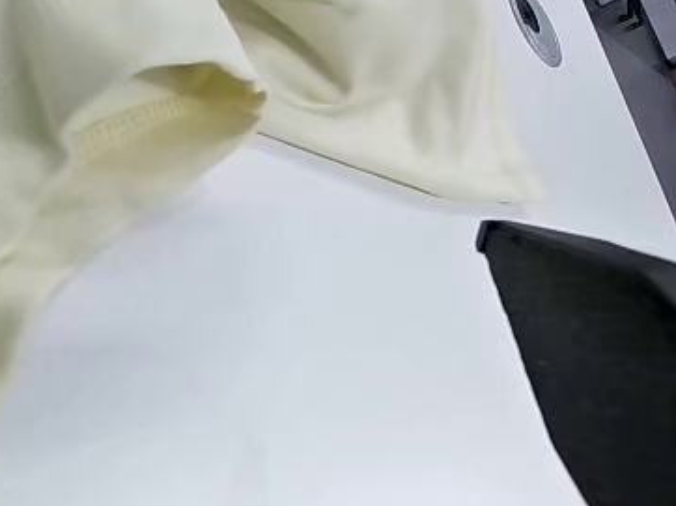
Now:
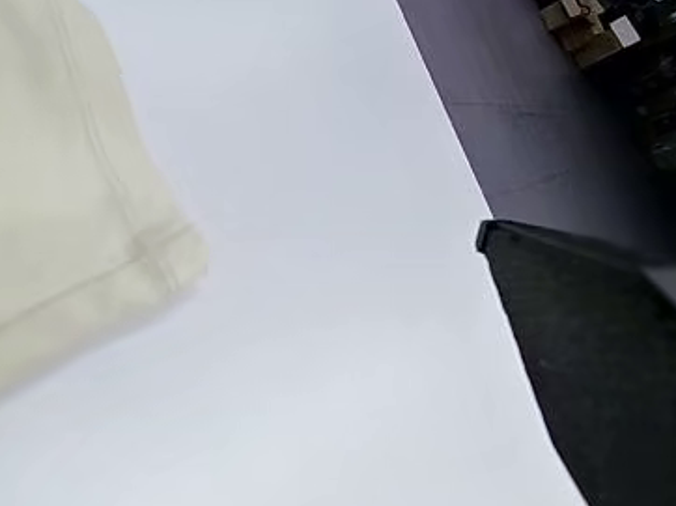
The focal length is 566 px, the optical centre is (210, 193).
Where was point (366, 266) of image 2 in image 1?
hidden
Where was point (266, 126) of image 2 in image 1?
[563, 210]
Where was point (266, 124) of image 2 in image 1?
[563, 209]
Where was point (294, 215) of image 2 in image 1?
hidden
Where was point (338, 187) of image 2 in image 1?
hidden
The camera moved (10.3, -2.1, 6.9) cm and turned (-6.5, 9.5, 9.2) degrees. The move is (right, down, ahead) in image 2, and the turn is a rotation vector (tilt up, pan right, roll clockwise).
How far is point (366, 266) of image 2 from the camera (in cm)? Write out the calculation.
Match in image 1: hidden, so can't triangulate
Depth by eye ≈ 25.6 cm
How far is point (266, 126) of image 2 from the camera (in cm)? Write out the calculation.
Match in image 1: (563, 210)
Lens distortion: small
With the camera's turn undone = (563, 210) rotated by (6.5, -9.5, -9.2) degrees = (440, 102)
Parallax in x = 440 − 266 = 174 px
Pixels from centre = 440 − 210 = 230 px
Depth = (focal length × move right − pixels from centre × move ahead) / parallax = (566 × 10.3 − 230 × 6.9) / 174 = (5829.8 − 1587) / 174 = 4242.8 / 174 = 24.4 cm
